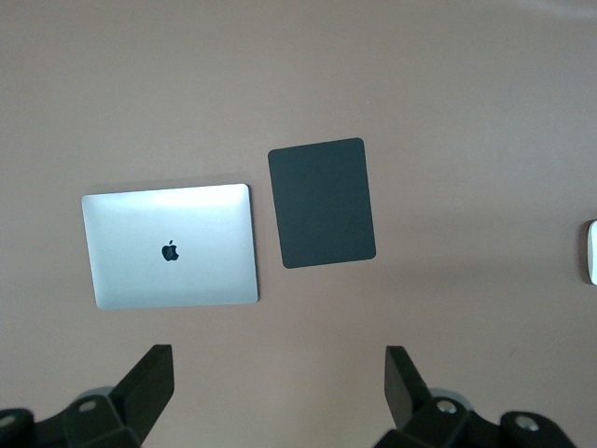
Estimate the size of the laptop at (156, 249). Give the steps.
Real size ≈ 30.6 cm
Endpoints: (89, 254), (253, 242)
Size in pixels = sqrt((253 - 89)^2 + (254 - 242)^2) = 164 px
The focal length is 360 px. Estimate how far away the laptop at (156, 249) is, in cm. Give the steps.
Depth = focal length * real size / size in pixels = 360 * 30.6 / 164 = 67.2 cm
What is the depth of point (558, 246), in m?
0.612
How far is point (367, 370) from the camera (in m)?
0.661
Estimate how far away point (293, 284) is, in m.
0.648
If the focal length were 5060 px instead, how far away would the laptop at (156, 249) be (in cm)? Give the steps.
Depth = focal length * real size / size in pixels = 5060 * 30.6 / 164 = 944.1 cm
